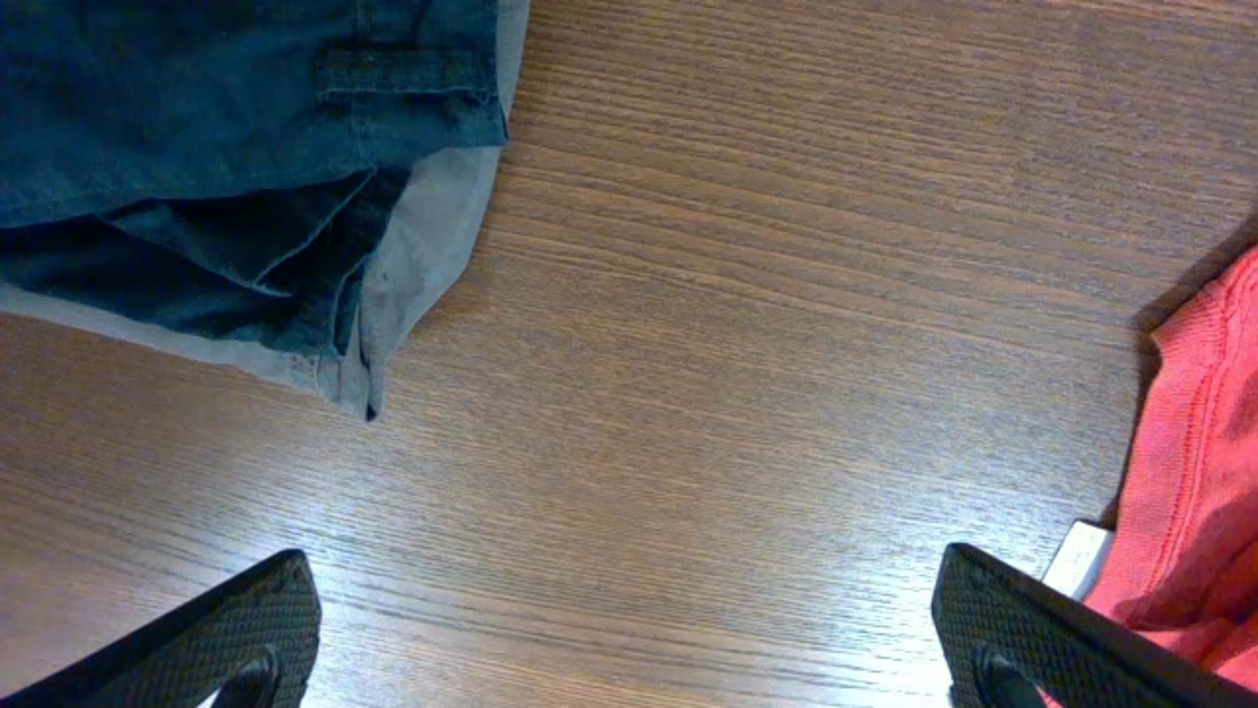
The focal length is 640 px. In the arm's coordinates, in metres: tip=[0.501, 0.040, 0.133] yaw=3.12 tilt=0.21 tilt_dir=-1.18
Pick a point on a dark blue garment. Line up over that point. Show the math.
Dark blue garment: pixel (221, 124)
Spot straight below the gripper: (662, 349)
Gap right in the image ~ -0.119 m
Gap up in the image ~ 0.071 m
Image right, in the arm's axes = (cos(yaw), sin(yaw)) = (cos(3.12), sin(3.12)) = (-1.000, 0.022)
Image up, in the arm's axes = (-sin(yaw), cos(yaw)) = (-0.022, -1.000)
Move = gap right * image right + gap up * image up = -0.119 * (-1.000, 0.022) + 0.071 * (-0.022, -1.000) = (0.117, -0.074) m
Goal = tip + move = (0.501, 0.040) + (0.117, -0.074) = (0.618, -0.034) m
Distance to move = sqrt(0.117**2 + (-0.074)**2) = 0.138 m
Lined up already (within 0.02 m)? 0.138 >= 0.02, so no
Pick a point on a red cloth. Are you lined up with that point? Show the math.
Red cloth: pixel (1176, 587)
Spot straight below the gripper: (662, 349)
Gap right in the image ~ 0.194 m
Gap up in the image ~ -0.085 m
Image right, in the arm's axes = (cos(yaw), sin(yaw)) = (cos(3.12), sin(3.12)) = (-1.000, 0.022)
Image up, in the arm's axes = (-sin(yaw), cos(yaw)) = (-0.022, -1.000)
Move = gap right * image right + gap up * image up = 0.194 * (-1.000, 0.022) + (-0.085) * (-0.022, -1.000) = (-0.192, 0.089) m
Goal = tip + move = (0.501, 0.040) + (-0.192, 0.089) = (0.309, 0.129) m
Distance to move = sqrt((-0.192)**2 + 0.089**2) = 0.212 m
Lined up (within 0.02 m)? 0.212 >= 0.02, so no
